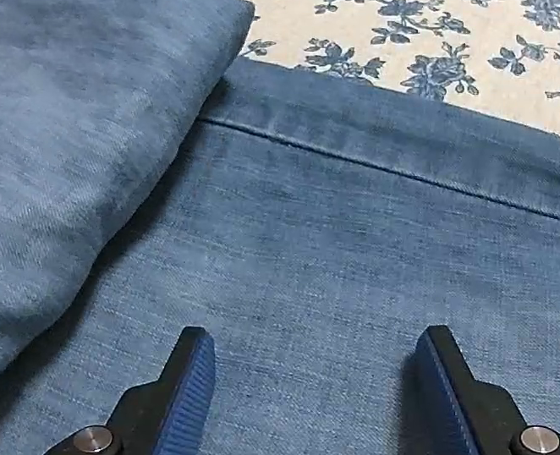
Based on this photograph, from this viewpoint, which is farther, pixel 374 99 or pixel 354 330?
pixel 374 99

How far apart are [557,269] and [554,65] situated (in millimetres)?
115

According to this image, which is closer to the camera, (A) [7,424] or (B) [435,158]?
(A) [7,424]

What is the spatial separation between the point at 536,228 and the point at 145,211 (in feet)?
0.39

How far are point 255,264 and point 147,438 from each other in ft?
0.23

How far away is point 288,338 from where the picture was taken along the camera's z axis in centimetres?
12.8

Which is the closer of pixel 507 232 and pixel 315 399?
pixel 315 399

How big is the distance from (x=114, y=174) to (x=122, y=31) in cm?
4.9

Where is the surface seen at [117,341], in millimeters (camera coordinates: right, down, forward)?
(-43, 30, 129)

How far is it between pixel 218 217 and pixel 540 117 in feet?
0.41

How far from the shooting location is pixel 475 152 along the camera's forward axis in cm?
15.2

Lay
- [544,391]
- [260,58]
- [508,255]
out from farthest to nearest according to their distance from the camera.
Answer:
[260,58], [508,255], [544,391]

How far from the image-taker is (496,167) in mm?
149

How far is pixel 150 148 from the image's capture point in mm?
133

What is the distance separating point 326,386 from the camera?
12.0 centimetres

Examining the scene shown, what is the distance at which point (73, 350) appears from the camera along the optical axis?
127 mm

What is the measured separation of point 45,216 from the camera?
0.12 m

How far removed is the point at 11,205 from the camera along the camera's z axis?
11.8cm

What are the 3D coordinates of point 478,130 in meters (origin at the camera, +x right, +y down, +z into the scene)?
(0.062, -0.030, 0.153)

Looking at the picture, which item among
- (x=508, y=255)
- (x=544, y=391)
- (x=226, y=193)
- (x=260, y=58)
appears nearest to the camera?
(x=544, y=391)

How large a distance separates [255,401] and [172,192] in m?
0.07

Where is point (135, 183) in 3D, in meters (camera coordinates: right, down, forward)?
(-0.037, -0.011, 0.131)

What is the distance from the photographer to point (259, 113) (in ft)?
0.56
